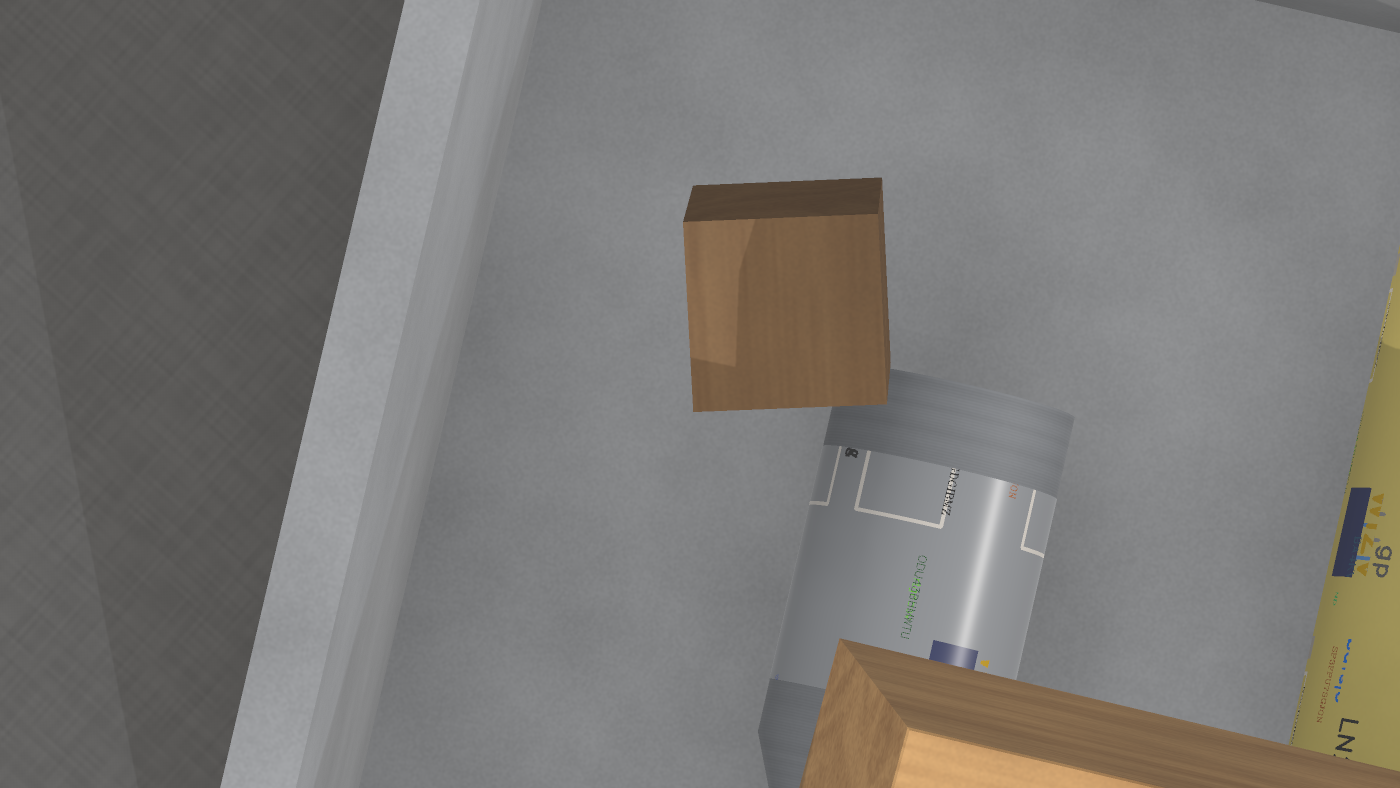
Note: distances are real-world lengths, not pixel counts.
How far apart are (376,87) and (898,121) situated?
96 millimetres

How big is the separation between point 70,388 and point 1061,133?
188 millimetres

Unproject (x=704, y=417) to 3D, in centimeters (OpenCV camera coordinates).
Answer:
(0.1, 0.4, 111.2)

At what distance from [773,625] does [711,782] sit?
31 millimetres

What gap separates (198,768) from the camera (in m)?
1.111

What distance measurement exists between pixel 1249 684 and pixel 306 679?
23.2cm

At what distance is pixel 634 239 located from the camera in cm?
111.5

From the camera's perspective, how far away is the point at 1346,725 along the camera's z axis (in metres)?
1.046

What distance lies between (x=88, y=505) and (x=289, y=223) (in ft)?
0.209

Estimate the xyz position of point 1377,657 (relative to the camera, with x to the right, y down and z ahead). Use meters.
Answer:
(0.116, 0.045, 1.043)

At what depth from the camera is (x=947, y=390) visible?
3.509 feet

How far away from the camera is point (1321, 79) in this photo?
1.116 metres

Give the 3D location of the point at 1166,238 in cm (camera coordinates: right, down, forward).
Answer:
(8.6, -2.9, 111.4)

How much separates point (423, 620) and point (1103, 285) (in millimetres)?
139

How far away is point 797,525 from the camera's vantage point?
1.111 m

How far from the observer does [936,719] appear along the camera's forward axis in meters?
0.957

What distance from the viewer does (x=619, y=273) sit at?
1114 millimetres

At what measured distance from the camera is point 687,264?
104.2cm
